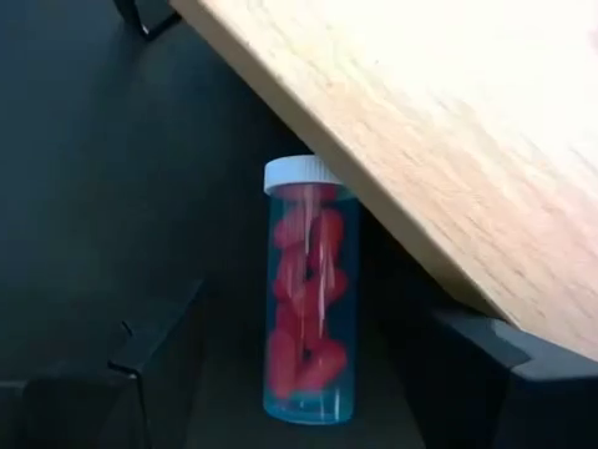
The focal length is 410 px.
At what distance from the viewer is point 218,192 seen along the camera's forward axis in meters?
0.117

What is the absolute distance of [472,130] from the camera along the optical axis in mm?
86

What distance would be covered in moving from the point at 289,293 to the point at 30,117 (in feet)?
0.298

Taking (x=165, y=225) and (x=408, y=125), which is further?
(x=165, y=225)

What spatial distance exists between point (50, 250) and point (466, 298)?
10.5cm

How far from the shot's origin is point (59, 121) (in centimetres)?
11.2

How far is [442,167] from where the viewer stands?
82 mm

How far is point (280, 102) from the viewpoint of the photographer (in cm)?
8.3

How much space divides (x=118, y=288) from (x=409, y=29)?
3.78 inches

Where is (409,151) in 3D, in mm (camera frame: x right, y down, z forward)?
(21, -14, 81)

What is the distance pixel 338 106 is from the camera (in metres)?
0.079

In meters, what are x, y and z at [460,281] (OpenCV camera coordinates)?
(0.032, 0.011, 0.083)

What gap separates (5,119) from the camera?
0.109 m

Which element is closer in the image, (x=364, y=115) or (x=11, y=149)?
(x=364, y=115)

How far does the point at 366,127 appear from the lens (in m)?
0.080

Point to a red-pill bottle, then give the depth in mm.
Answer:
(307, 289), 94 mm

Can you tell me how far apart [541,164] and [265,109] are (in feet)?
0.243
